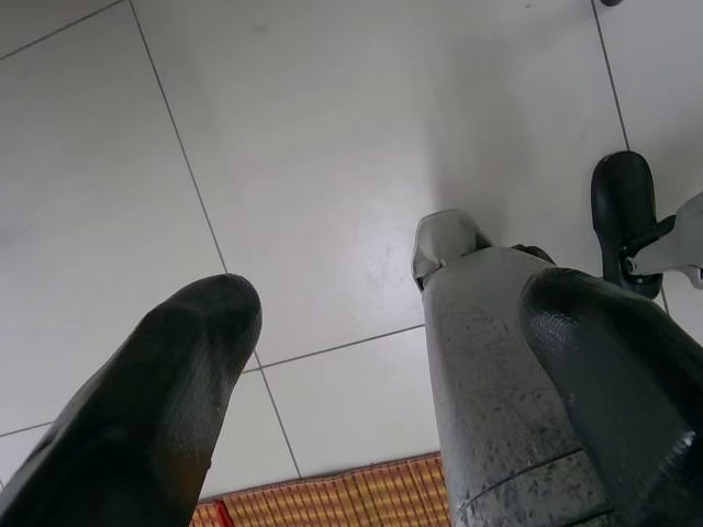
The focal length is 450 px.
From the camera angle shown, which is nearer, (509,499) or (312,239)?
(509,499)

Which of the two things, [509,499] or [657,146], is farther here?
[657,146]

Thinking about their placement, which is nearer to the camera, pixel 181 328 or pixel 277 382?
pixel 181 328

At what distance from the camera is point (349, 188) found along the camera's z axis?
0.603 metres

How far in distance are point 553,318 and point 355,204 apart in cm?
52.9

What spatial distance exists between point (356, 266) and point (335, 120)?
0.199m

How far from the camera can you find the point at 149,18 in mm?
599

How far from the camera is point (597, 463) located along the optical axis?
0.259 feet

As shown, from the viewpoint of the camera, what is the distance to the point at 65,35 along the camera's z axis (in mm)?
627

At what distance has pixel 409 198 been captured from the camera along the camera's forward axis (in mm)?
593

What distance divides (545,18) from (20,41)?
72.8 centimetres

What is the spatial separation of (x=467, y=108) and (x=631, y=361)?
0.548 meters

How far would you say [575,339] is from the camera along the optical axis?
0.261 feet

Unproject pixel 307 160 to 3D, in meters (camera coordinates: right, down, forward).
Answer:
(-0.067, -0.139, 0.604)

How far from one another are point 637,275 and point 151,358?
0.593 m

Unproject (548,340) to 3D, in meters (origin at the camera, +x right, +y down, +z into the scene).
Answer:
(0.039, 0.016, 0.089)

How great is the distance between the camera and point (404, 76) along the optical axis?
0.566 meters

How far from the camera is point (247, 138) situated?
609 millimetres

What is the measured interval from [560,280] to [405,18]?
556mm

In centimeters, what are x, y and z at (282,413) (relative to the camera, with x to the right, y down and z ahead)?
(-11.5, 23.4, 69.4)

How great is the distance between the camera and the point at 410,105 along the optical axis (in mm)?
572
